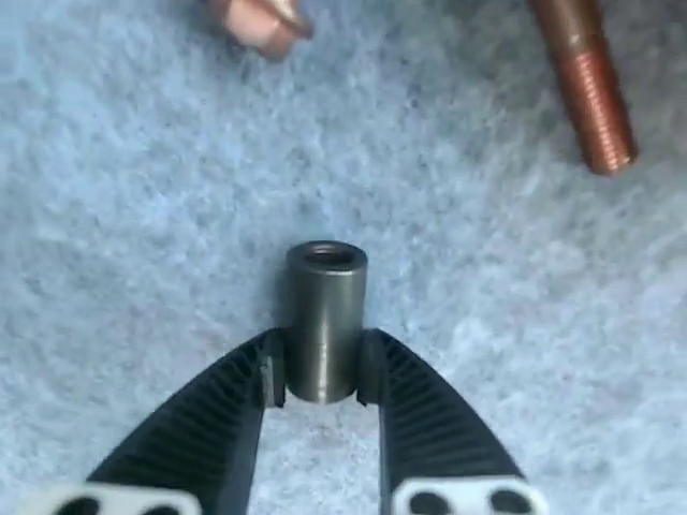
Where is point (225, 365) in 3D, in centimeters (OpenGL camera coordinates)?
(-2.7, -2.3, -10.5)

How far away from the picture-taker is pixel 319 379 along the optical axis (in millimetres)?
109

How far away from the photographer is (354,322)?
105mm

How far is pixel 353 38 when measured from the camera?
9.3cm

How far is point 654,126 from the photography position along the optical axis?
0.10 metres

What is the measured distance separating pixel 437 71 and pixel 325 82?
0.072ft

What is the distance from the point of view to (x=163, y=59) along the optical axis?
0.10 meters

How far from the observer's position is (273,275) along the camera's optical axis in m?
0.11

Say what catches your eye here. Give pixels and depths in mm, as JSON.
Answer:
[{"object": "dark metal sleeve", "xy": [326, 318], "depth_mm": 102}, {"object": "copper bolt", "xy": [585, 101], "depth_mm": 91}]

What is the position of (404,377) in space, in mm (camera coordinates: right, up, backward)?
(11, -25, -102)

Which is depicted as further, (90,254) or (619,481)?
(619,481)

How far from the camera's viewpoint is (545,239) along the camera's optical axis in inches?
4.23

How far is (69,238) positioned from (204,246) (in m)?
0.03

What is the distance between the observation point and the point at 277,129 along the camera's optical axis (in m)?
0.10

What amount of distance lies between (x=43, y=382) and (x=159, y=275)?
45mm

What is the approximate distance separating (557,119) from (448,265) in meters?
0.04

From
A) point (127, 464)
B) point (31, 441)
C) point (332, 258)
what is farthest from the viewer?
point (31, 441)

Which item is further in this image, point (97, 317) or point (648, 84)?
point (97, 317)
